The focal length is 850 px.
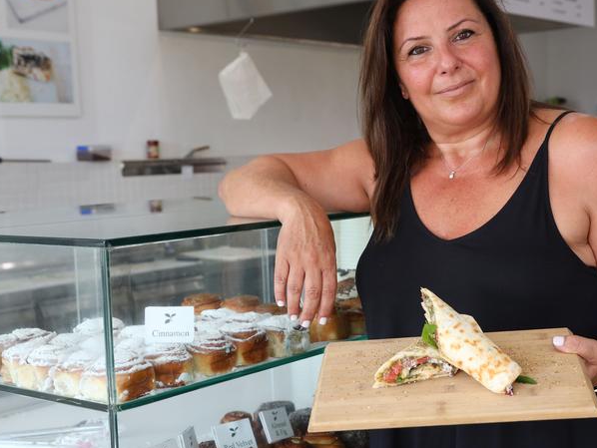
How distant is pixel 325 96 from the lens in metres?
5.58

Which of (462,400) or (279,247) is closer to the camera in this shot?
(462,400)

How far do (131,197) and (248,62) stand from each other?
3.19 ft

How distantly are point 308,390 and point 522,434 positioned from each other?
663 mm

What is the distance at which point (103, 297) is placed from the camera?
4.70 ft

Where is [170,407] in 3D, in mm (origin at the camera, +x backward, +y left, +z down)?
(-1771, 267, 382)

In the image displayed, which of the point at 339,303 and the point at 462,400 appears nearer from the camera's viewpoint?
the point at 462,400

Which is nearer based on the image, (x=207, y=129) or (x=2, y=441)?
(x=2, y=441)

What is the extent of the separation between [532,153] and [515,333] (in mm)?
366

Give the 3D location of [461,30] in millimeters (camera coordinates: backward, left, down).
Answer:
(-1638, -315, -373)

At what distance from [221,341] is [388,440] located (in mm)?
394

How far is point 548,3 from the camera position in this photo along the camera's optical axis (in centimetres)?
452

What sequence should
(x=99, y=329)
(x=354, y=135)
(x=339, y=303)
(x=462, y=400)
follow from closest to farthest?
(x=462, y=400)
(x=99, y=329)
(x=339, y=303)
(x=354, y=135)

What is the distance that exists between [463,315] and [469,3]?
649 millimetres

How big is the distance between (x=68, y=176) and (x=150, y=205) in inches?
78.4

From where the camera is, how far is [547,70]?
7.93 metres

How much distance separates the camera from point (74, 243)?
1431 mm

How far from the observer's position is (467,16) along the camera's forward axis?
5.40 feet

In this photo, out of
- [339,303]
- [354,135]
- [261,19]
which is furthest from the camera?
[354,135]

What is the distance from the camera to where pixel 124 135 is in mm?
4445

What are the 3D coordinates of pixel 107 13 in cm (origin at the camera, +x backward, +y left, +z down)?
(-435, 98, -108)

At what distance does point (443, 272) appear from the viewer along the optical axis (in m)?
1.62

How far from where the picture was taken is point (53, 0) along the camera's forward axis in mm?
4096
